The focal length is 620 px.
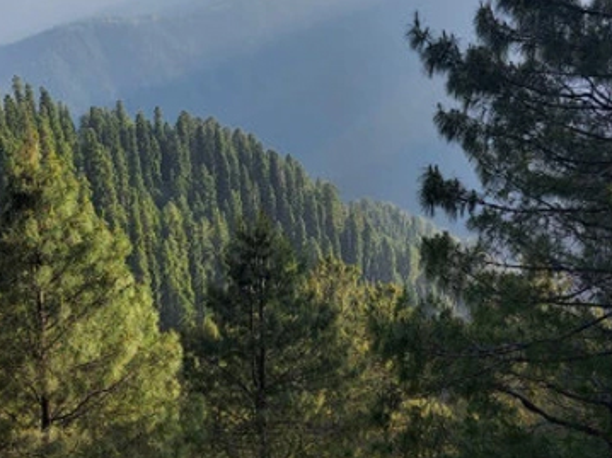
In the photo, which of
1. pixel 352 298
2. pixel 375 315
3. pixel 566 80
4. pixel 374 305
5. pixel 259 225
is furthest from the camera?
pixel 352 298

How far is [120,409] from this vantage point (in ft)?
30.3

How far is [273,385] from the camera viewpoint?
12.2m

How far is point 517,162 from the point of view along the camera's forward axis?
24.2 ft

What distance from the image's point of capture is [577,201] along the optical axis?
23.5 ft

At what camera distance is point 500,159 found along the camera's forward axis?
7424mm

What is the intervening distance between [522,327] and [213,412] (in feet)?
23.1

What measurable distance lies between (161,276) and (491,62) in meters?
55.9

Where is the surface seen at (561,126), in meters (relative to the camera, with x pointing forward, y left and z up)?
(7.04, -2.79, 1.13)

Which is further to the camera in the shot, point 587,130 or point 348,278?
point 348,278

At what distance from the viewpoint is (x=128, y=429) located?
9152 millimetres

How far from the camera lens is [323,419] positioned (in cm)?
1302

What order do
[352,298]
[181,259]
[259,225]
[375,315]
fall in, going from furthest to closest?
[181,259], [352,298], [259,225], [375,315]

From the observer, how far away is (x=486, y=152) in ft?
24.5

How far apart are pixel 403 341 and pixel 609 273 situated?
7.75 feet

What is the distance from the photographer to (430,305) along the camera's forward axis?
797 centimetres

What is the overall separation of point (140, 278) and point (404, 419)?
4275cm

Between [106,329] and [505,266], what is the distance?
5.55 metres

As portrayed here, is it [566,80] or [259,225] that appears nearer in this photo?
[566,80]

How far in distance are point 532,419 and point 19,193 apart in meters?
10.8

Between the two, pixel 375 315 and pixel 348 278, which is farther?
pixel 348 278

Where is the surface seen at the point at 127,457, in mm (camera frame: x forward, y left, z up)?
(8889, 2564, -3244)

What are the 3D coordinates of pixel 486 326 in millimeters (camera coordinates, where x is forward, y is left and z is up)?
(7587, -2100, -1130)
